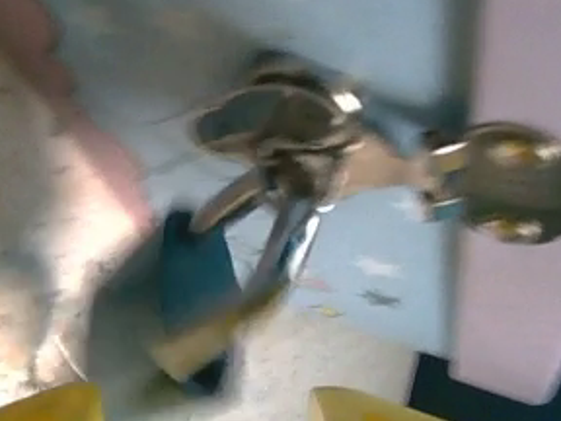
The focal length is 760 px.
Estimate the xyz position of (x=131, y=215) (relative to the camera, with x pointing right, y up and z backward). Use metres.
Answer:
(-0.027, -0.001, -0.137)

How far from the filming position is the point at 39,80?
0.10 metres

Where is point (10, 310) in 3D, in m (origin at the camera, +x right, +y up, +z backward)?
(-0.040, -0.015, -0.111)

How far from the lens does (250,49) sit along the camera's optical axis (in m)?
0.09

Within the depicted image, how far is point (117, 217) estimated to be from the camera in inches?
5.25

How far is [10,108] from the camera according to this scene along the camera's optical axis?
99 mm

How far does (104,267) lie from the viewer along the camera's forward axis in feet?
0.44

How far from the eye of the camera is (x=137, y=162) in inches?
4.67

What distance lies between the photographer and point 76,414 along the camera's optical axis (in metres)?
0.08

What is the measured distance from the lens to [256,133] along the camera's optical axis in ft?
0.31

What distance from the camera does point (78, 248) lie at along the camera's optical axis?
124 mm

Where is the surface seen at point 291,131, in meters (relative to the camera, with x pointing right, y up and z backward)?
(0.001, 0.010, -0.092)
